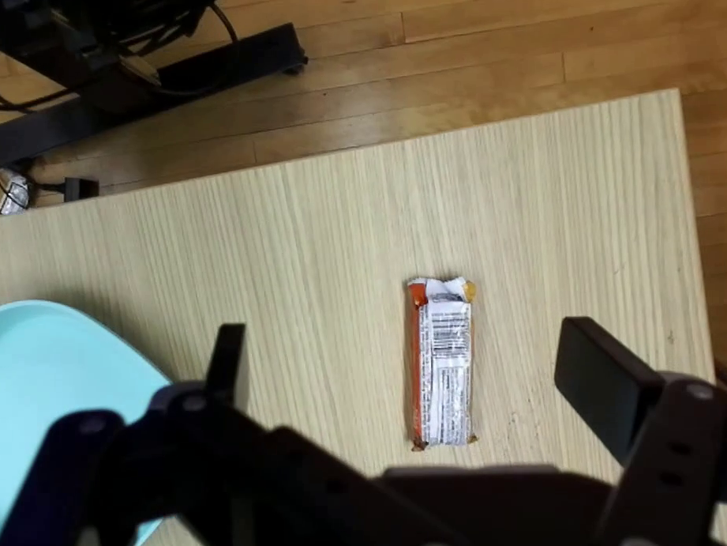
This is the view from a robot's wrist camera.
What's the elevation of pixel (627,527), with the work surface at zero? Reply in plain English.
Pixel (627,527) is 343 mm above the work surface.
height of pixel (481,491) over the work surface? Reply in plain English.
Measured up from the work surface, pixel (481,491) is at 326 mm.
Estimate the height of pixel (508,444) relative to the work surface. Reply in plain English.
Measured up from the work surface, pixel (508,444) is at 0 mm.
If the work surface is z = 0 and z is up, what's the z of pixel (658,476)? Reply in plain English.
Pixel (658,476) is 333 mm above the work surface.
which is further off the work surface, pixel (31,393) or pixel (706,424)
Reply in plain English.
The one that's higher is pixel (706,424).
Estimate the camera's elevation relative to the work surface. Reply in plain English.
The lens's height over the work surface is 412 mm.
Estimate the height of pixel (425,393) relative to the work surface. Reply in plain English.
Relative to the work surface, the height of pixel (425,393) is 24 mm.
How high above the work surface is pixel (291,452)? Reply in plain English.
Pixel (291,452) is 323 mm above the work surface.
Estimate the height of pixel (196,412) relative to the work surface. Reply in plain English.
Pixel (196,412) is 307 mm above the work surface.
